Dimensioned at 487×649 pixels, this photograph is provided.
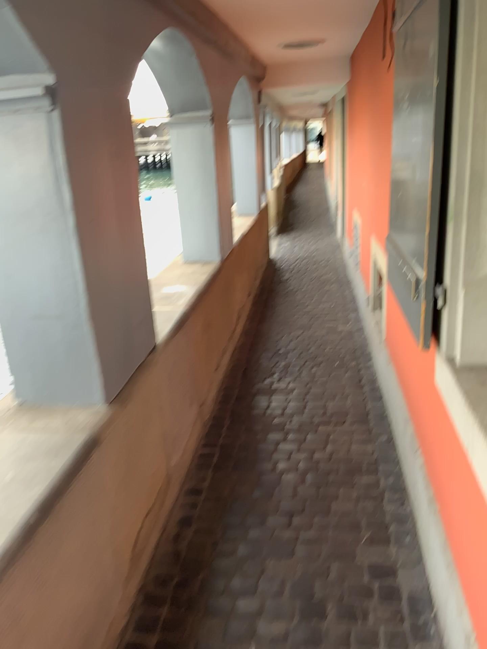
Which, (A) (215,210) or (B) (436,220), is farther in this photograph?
(A) (215,210)

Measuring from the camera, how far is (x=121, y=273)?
1.88 meters

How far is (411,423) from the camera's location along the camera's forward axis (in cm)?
229

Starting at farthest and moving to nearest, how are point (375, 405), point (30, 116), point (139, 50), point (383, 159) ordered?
point (383, 159) → point (375, 405) → point (139, 50) → point (30, 116)

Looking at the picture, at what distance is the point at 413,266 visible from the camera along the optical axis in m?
2.03

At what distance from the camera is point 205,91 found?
10.9ft

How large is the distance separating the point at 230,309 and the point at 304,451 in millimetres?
1439

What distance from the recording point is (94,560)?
1492mm

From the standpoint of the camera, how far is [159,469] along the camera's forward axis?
209cm

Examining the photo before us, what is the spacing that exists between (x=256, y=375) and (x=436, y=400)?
1862 millimetres

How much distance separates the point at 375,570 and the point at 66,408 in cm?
120

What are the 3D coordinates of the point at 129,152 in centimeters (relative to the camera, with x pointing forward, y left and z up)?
(196, 41, 60)

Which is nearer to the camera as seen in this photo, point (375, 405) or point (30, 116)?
point (30, 116)

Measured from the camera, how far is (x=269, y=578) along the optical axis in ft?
6.22

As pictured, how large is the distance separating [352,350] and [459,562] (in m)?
2.36

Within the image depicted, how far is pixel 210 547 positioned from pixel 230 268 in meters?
2.45

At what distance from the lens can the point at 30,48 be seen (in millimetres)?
1356

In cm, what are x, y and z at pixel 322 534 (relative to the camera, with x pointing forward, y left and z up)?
(209, -31, -84)

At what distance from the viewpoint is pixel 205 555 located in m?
2.02

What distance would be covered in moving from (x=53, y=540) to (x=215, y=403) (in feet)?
6.35

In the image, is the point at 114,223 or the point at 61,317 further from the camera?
the point at 114,223

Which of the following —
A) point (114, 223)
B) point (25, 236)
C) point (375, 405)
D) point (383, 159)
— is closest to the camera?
point (25, 236)

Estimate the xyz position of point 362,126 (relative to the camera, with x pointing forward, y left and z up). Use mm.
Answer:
(4305, -956, 1516)
